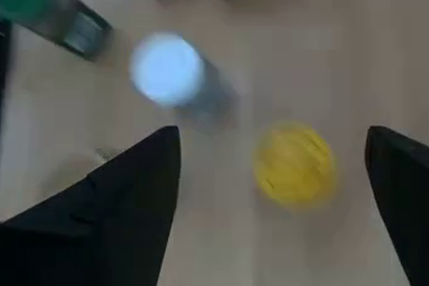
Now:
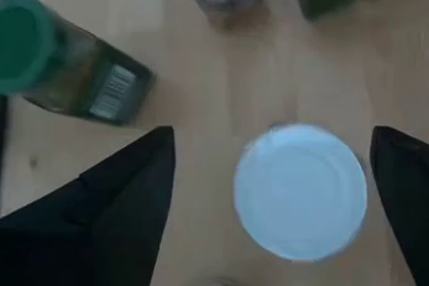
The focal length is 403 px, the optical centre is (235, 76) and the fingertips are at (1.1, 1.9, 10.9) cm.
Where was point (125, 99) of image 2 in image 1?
[90, 40]
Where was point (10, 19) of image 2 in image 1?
out of view
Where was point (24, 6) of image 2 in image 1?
out of view
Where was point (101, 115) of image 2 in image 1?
[75, 47]
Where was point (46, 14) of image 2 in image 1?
out of view
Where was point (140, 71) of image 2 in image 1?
[101, 23]
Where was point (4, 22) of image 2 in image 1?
out of view
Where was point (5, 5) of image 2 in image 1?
out of view
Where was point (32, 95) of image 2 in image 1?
[32, 26]
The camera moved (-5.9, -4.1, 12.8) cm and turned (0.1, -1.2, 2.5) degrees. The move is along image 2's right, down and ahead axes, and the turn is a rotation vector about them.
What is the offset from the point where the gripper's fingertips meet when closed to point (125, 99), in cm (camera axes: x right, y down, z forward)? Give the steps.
In image 1: (90, 40)
Lens distortion: small
Corrected for the turn = (90, 40) rotated by (-0.1, 1.2, -2.5) degrees = (98, 47)
Parallax in y = 47 - 99 = -52 px
Pixels from centre = 47 - 76 = -29 px
Depth = (focal length * move down - pixels from centre * move ahead) / parallax = (403 * (-4.1) - (-29) * 12.8) / (-52) = (-1652.3 - (-371.2)) / (-52) = -1281.1 / (-52) = 24.6 cm
Right of the camera = (x - centre x) * depth / focal length = (125 - 235) * 24.6 / 403 = -6.7 cm
Down from the camera = (y - centre y) * depth / focal length = (99 - 76) * 24.6 / 403 = 1.4 cm
From the fingertips = (right, down, depth) - fingertips = (-6.7, 1.4, 24.6) - (1.1, 1.9, 10.9) = (-7.8, -0.5, 13.7) cm
Between the fingers? no
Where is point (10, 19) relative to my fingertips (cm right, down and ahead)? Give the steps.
In image 1: out of view, so can't triangulate
Depth: about 17.1 cm
Right of the camera = (x - centre x) * depth / focal length = (10 - 235) * 17.1 / 403 = -9.5 cm
Down from the camera = (y - centre y) * depth / focal length = (19 - 76) * 17.1 / 403 = -2.4 cm
From the fingertips = (right, down, depth) - fingertips = (-9.5, -2.4, 17.1) - (1.1, 1.9, 10.9) = (-10.6, -4.3, 6.2) cm
Between the fingers? no
